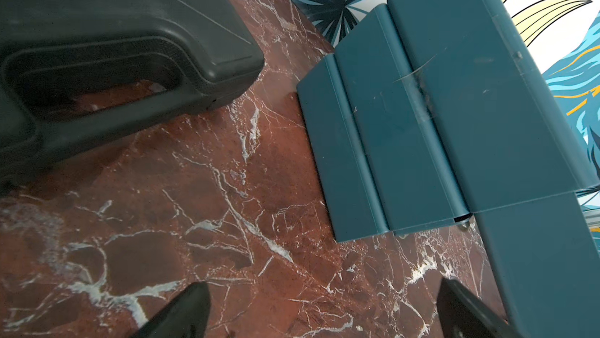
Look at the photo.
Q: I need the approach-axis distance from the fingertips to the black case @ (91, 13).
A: 94 millimetres
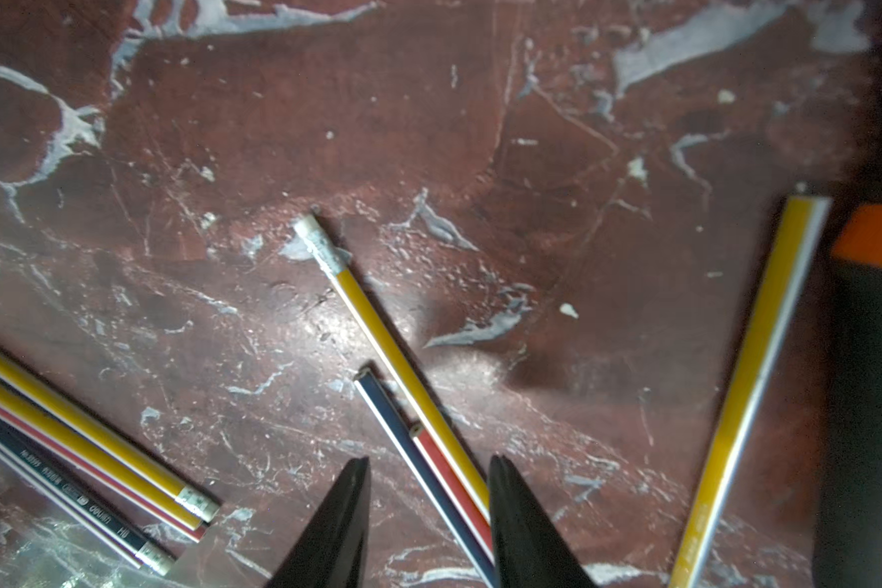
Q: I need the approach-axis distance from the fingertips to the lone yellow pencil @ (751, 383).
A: 11 millimetres
